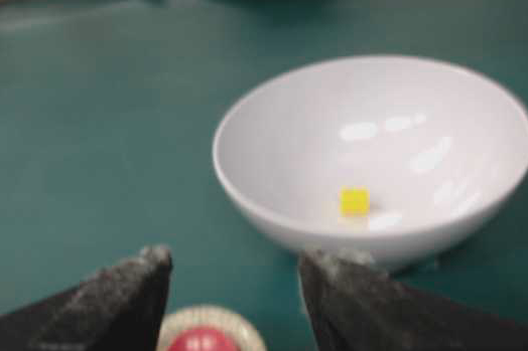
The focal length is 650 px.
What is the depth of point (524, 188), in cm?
39.2
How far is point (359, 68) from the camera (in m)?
0.390
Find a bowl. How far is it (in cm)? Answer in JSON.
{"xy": [424, 133], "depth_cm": 38.3}
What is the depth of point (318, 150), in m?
0.400
